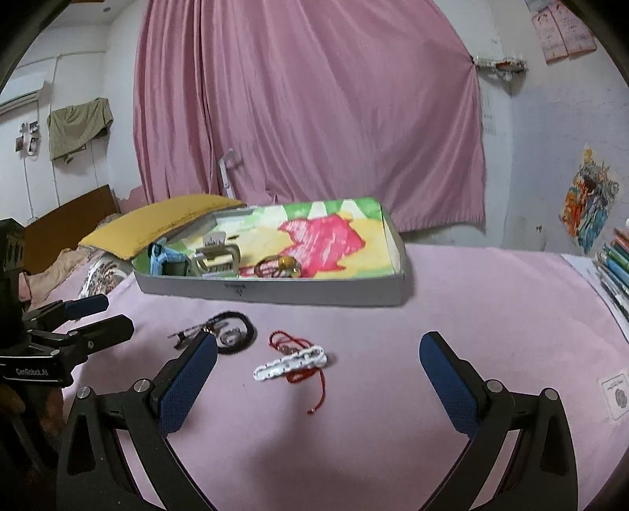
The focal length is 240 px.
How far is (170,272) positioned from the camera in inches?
10.45

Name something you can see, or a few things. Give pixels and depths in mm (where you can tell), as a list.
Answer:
- shallow grey box (275,293): 232 mm
- blue watch (163,261): 254 mm
- red cord bracelet (292,346)
- white card (617,393)
- patterned pillow (105,274)
- silver charm (232,332): 205 mm

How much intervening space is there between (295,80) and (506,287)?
4.463 ft

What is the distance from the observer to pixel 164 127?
132.6cm

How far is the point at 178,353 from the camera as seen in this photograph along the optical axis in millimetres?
186

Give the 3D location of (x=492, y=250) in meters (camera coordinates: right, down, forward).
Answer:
(0.268, -0.021, 0.296)

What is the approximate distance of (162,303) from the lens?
257 mm

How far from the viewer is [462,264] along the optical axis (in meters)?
0.28

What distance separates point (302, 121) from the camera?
3.818 ft

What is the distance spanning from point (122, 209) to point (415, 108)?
2.79 metres

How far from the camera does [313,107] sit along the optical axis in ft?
3.62

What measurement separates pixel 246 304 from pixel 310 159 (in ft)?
3.99

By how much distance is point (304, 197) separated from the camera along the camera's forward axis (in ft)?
4.66

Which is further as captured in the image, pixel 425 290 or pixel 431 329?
pixel 425 290

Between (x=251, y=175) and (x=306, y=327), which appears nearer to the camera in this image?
(x=306, y=327)

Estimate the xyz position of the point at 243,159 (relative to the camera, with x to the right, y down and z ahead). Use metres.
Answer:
(-0.468, -0.677, 1.398)

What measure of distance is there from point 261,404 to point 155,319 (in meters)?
0.17

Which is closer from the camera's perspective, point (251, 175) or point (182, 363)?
point (182, 363)
